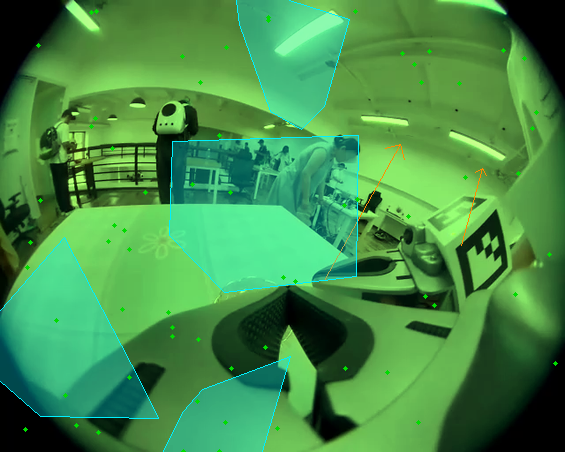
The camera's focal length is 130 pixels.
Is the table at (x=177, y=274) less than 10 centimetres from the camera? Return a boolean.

false

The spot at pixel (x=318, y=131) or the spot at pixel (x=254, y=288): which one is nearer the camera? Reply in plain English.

Between the spot at pixel (x=318, y=131) and the spot at pixel (x=254, y=288), the lens is nearest to the spot at pixel (x=254, y=288).

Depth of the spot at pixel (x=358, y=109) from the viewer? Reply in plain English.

The distance from the camera to the spot at pixel (x=358, y=109) comes out to 268.2 centimetres.

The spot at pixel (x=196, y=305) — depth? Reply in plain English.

From where the picture was taken, the spot at pixel (x=196, y=305) is about 22.0 centimetres away.

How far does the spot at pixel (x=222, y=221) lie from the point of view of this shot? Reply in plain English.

Along the camera's viewing axis, the spot at pixel (x=222, y=221) is 52.2 centimetres out.

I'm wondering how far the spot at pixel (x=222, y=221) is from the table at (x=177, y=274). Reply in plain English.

The Euclidean distance from the table at (x=177, y=274) to the spot at pixel (x=222, y=221) measures 29.3 centimetres.

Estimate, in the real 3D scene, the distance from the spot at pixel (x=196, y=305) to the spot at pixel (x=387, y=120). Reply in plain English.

The spot at pixel (x=196, y=305) and the spot at pixel (x=387, y=120) sit about 405.1 centimetres from each other.

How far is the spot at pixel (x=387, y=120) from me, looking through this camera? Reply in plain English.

In camera coordinates, the spot at pixel (x=387, y=120) has a depth of 210.0 centimetres.

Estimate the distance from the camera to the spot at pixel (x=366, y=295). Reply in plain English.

Relative to the camera, the spot at pixel (x=366, y=295) sits at a depth of 11.0 centimetres.

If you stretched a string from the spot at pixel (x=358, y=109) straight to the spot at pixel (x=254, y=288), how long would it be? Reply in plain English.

The spot at pixel (x=254, y=288) lies at a distance from the spot at pixel (x=358, y=109) of about 460.1 centimetres.

